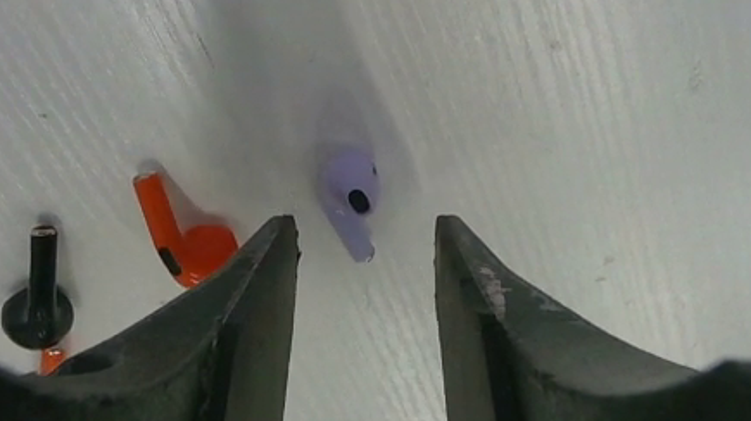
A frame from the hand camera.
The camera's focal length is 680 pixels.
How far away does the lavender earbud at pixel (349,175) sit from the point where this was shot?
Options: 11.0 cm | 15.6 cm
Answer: 15.6 cm
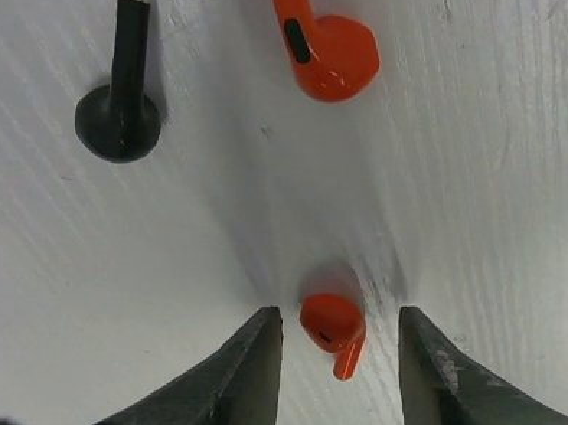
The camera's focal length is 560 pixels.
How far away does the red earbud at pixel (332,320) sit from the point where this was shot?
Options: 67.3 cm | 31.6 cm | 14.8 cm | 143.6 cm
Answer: 14.8 cm
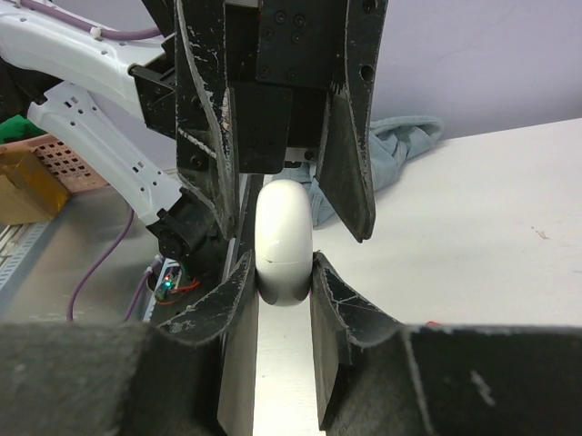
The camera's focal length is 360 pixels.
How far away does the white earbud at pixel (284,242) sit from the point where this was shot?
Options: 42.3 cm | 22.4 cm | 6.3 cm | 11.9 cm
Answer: 11.9 cm
